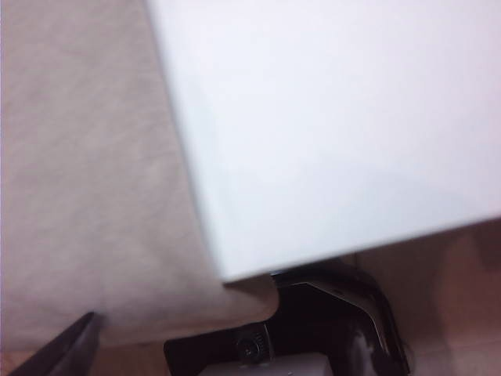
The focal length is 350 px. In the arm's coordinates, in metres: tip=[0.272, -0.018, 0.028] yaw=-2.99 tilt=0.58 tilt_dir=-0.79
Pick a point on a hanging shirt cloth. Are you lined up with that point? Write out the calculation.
Hanging shirt cloth: pixel (86, 180)
Spot straight below the gripper: (222, 324)
Gap right in the image ≈ -0.042 m
Gap up in the image ≈ 0.037 m
Image right, in the arm's axes = (cos(yaw), sin(yaw)) = (cos(-2.99), sin(-2.99)) = (-0.989, -0.151)
Image up, in the arm's axes = (-sin(yaw), cos(yaw)) = (0.151, -0.989)
Move = gap right * image right + gap up * image up = -0.042 * (-0.989, -0.151) + 0.037 * (0.151, -0.989) = (0.047, -0.030) m
New position = tip + move = (0.272, -0.018) + (0.047, -0.030) = (0.319, -0.048) m
Distance to move = sqrt(0.047^2 + (-0.030)^2) = 0.056 m
Lined up (within 0.02 m)? 0.056 >= 0.02, so no
